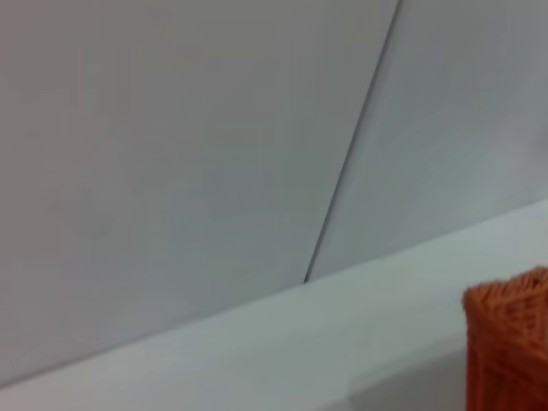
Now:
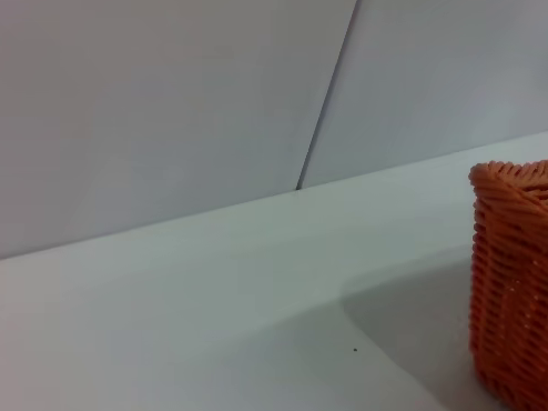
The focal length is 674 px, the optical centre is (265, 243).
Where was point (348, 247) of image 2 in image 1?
[354, 340]
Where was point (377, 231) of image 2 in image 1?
[380, 322]
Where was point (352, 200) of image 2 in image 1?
[356, 289]
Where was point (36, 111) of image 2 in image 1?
[82, 250]
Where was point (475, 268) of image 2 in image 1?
[468, 381]
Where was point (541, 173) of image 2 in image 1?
[526, 287]
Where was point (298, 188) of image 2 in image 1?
[307, 280]
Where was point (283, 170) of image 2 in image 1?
[293, 267]
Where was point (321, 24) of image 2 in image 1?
[327, 147]
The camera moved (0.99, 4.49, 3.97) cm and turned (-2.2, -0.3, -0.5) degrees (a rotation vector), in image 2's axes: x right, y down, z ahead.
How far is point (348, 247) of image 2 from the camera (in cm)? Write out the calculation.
Same point in image 1: (354, 340)
Lens distortion: small
Without the rotation = (354, 340) rotated by (2.2, 0.3, 0.5) degrees = (356, 315)
Shift in y = 315 - 247 = 68 px
Pixels from centre = 315 - 243 = 72 px
Depth = (focal length * move down - pixels from centre * move ahead) / shift = (674 * 4.49 - 72 * 3.97) / 68 = (3026.26 - 285.84) / 68 = 2740.42 / 68 = 40.3 cm
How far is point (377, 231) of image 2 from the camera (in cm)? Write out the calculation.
Same point in image 1: (380, 322)
Lens distortion: small
Without the rotation = (380, 322) rotated by (2.2, 0.3, 0.5) degrees = (383, 297)
Shift in y = 297 - 231 = 66 px
Pixels from centre = 297 - 243 = 54 px
Depth = (focal length * move down - pixels from centre * move ahead) / shift = (674 * 4.49 - 54 * 3.97) / 66 = (3026.26 - 214.38) / 66 = 2811.88 / 66 = 42.6 cm
